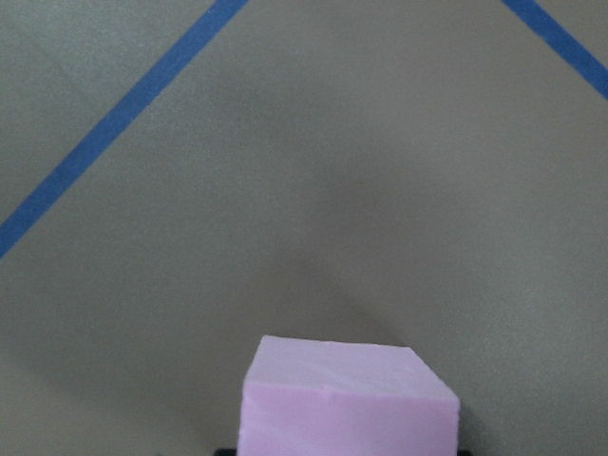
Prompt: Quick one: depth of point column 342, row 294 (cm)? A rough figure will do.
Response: 19

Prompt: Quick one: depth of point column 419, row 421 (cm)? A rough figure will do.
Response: 13

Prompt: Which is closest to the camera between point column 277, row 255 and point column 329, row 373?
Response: point column 329, row 373

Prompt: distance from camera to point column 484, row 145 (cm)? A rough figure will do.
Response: 19

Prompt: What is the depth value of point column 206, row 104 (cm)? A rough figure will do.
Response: 19

